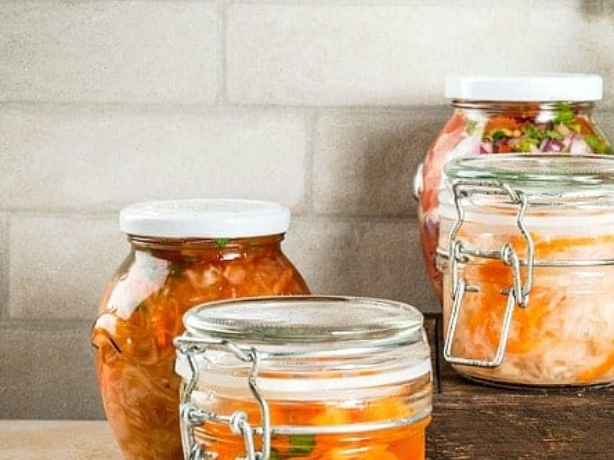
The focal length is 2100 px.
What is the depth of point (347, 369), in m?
0.849
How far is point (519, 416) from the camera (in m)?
0.931
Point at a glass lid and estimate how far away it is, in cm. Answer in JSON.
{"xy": [309, 323], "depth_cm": 86.2}
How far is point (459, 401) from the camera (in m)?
0.934
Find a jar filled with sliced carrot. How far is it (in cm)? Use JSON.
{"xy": [304, 442], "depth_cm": 84.3}
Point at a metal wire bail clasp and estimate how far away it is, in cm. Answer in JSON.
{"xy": [234, 423], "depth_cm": 84.1}
